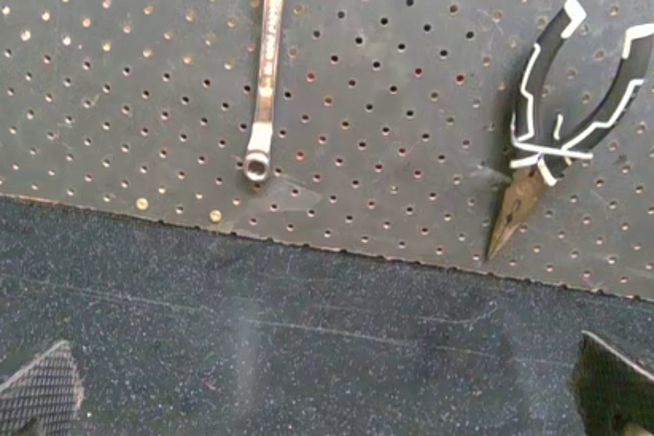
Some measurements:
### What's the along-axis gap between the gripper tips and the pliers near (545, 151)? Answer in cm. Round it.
21

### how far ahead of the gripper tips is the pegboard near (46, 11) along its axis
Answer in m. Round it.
0.25

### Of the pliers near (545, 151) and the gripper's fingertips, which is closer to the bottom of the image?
the gripper's fingertips

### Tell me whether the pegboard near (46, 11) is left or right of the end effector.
left

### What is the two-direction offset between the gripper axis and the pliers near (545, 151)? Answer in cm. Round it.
right: 12; down: 4

